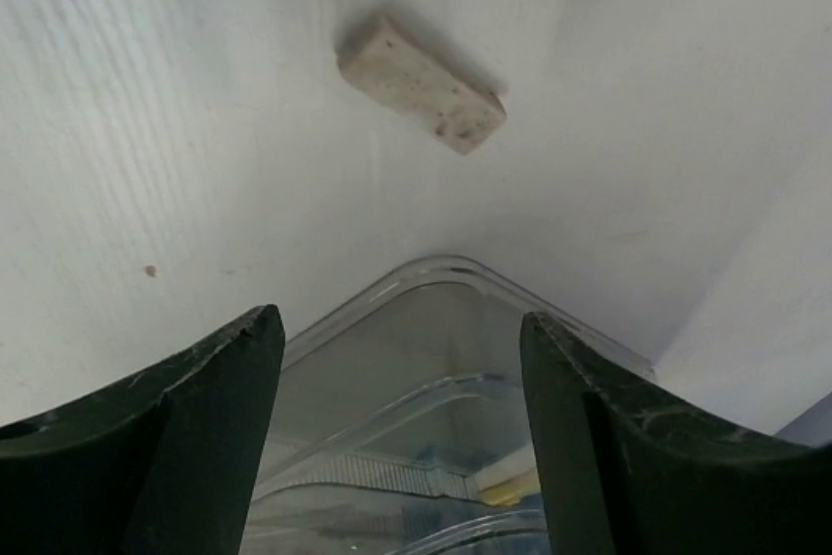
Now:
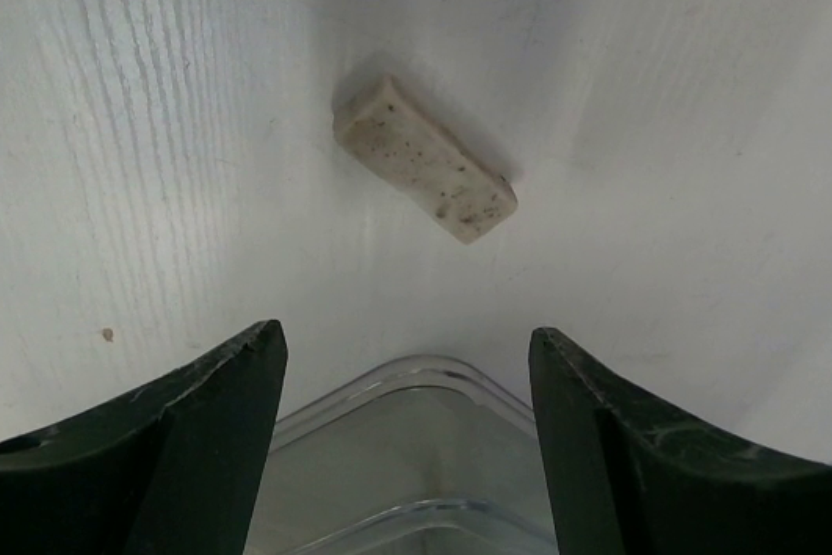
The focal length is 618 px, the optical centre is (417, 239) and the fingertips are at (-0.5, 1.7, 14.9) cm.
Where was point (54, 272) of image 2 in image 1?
[98, 222]
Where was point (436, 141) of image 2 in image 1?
[431, 69]
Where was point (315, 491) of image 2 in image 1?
[347, 384]
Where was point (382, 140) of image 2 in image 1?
[384, 74]
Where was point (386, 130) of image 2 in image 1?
[387, 65]
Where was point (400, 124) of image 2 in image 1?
[398, 58]
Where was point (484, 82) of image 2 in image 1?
[469, 11]
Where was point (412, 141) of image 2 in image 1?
[411, 72]
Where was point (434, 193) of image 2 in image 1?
[433, 114]
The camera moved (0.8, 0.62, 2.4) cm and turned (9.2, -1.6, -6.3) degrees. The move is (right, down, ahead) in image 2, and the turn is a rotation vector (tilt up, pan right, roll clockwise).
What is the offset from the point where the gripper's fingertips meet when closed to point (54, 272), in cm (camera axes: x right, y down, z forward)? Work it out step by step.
Same point in image 1: (98, 222)
Lens distortion: small
Without the rotation = (98, 222) rotated by (-9.2, 1.6, 6.3) degrees = (117, 287)
Parallax in x = 117 - 54 = 63 px
Pixels from centre = 117 - 417 = -300 px
Depth = (focal length * move right - pixels from centre * move ahead) / parallax = (618 * 0.8 - (-300) * 2.4) / 63 = (494.4 - (-720)) / 63 = 1214.4 / 63 = 19.3 cm
Right of the camera = (x - centre x) * depth / focal length = (54 - 417) * 19.3 / 618 = -11.3 cm
Down from the camera = (y - centre y) * depth / focal length = (272 - 239) * 19.3 / 618 = 1.0 cm
Offset = (right, down, depth) - fingertips = (-11.3, 1.0, 19.3) - (-0.5, 1.7, 14.9) = (-10.8, -0.7, 4.4) cm
Between the fingers? no
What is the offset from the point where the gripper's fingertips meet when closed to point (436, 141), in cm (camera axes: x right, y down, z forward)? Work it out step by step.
Same point in image 1: (431, 69)
Lens distortion: small
Without the rotation = (431, 69) rotated by (-9.2, 1.6, 6.3) degrees = (460, 175)
Parallax in y = 175 - 141 = 34 px
Pixels from centre = 175 - 239 = -64 px
Depth = (focal length * move down - pixels from centre * move ahead) / parallax = (618 * 0.62 - (-64) * 2.4) / 34 = (383.16 - (-153.6)) / 34 = 536.76 / 34 = 15.8 cm
Right of the camera = (x - centre x) * depth / focal length = (436 - 417) * 15.8 / 618 = 0.5 cm
Down from the camera = (y - centre y) * depth / focal length = (141 - 239) * 15.8 / 618 = -2.5 cm
Offset = (right, down, depth) - fingertips = (0.5, -2.5, 15.8) - (-0.5, 1.7, 14.9) = (1.0, -4.2, 0.9) cm
Between the fingers? no
